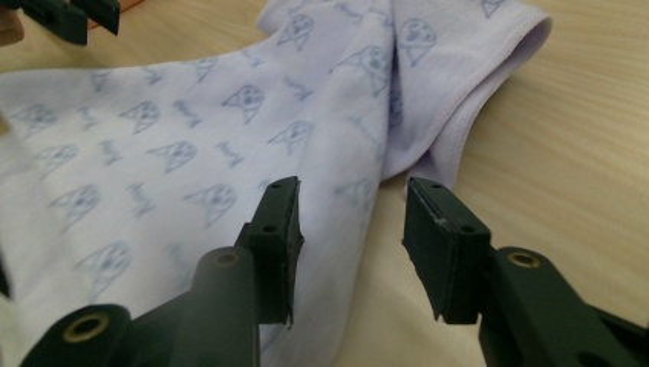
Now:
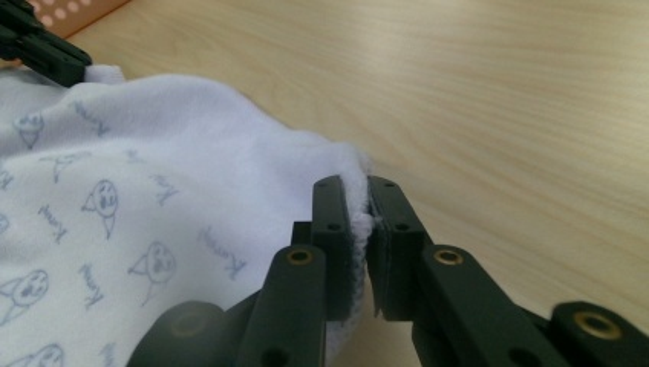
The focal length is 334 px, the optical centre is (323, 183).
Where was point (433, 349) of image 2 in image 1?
on the gripper
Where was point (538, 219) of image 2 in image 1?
[618, 190]
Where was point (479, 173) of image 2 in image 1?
[559, 146]
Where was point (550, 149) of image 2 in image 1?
[631, 128]
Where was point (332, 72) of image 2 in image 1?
hidden
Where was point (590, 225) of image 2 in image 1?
out of view
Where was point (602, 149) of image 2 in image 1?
out of view
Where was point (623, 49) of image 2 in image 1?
out of view
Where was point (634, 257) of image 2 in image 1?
out of view
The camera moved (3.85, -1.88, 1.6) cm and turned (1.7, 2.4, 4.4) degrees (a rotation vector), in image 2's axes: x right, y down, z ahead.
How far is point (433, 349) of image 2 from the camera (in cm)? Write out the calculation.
Same point in image 1: it moves with the camera, so can't triangulate
Estimated depth ≈ 6.8 cm
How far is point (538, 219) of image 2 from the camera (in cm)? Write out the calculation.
Same point in image 1: (618, 190)
Lens distortion: small
Corrected for the turn = (618, 190) rotated by (-1.7, -2.4, -4.4) degrees = (594, 178)
Parallax in x = 594 − 538 = 56 px
Pixels from centre = 594 − 323 = 271 px
Depth = (focal length × move right − pixels from centre × move ahead) ÷ parallax = (334 × 3.85 − 271 × 1.6) ÷ 56 = (1285.9 − 433.6) ÷ 56 = 852.3 ÷ 56 = 15.2 cm
